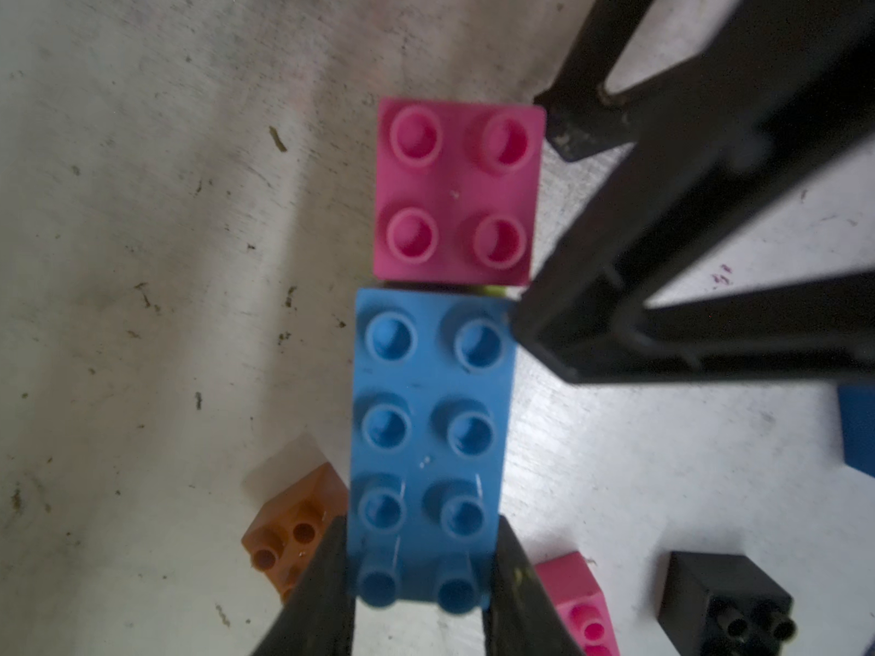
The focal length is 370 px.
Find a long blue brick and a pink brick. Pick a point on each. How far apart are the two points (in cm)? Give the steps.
Long blue brick: at (429, 420), depth ≈ 7.7 cm
Pink brick: at (458, 190), depth ≈ 6.9 cm
Offset in the image plane ≈ 4.3 cm
Depth offset = 7.7 - 6.9 = 0.8 cm
Straight-line distance = sqrt(offset in the image plane^2 + depth offset^2) = sqrt(4.3^2 + 0.8^2) = 4.4 cm
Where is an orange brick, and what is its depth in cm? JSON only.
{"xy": [287, 528], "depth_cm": 12.2}
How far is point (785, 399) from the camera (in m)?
0.14
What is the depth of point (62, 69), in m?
0.12
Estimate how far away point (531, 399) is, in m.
0.14
